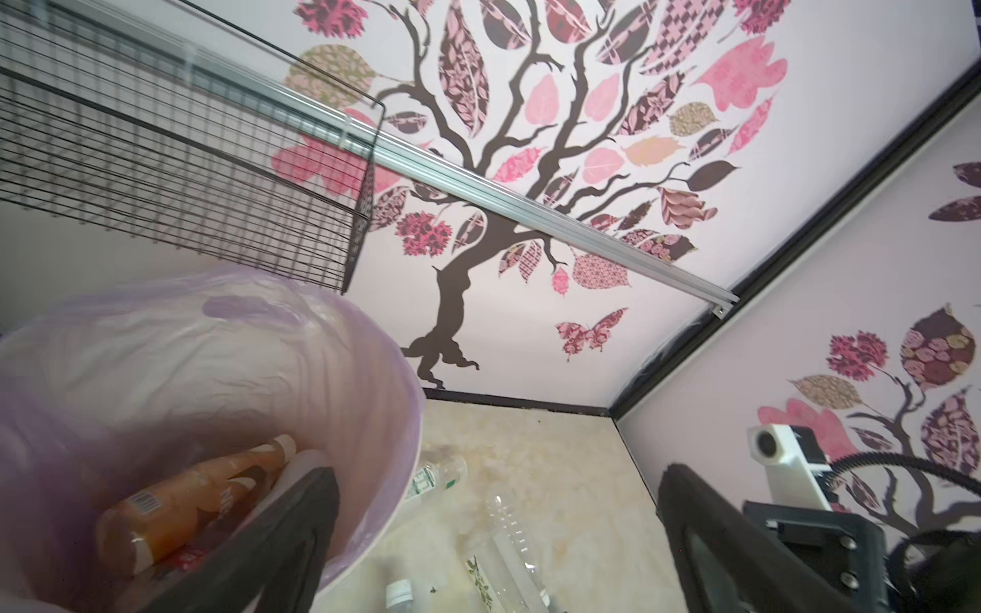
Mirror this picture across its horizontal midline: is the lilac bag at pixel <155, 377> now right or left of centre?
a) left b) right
a) left
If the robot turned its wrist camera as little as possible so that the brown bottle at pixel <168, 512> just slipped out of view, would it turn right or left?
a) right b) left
a) right
